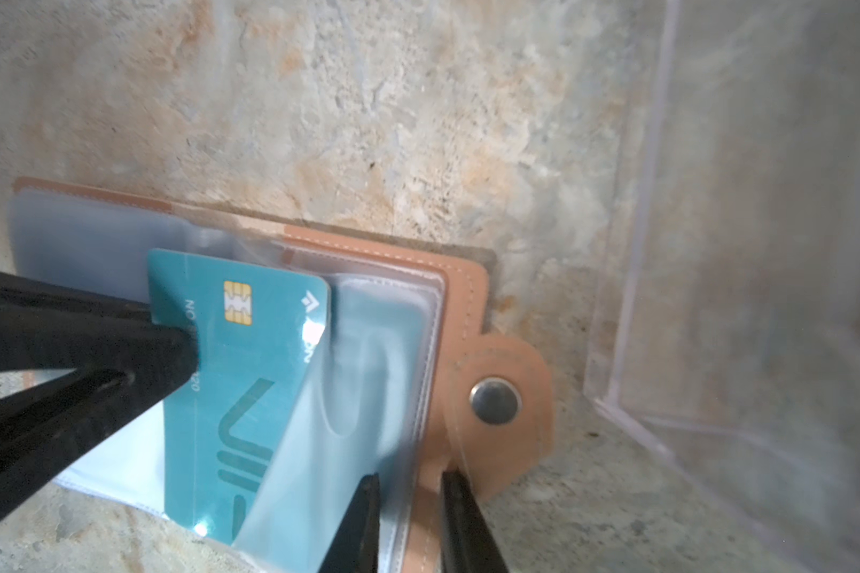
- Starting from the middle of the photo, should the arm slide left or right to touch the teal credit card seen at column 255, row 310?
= left
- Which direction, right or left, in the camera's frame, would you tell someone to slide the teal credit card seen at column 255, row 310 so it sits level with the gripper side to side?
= right
